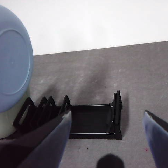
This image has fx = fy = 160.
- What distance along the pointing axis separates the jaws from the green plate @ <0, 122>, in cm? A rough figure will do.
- about 23 cm
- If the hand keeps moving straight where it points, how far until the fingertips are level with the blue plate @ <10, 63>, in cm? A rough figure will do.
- about 18 cm
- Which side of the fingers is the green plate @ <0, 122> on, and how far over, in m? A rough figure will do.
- left: 0.28 m
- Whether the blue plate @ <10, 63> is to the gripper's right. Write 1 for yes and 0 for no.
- 0
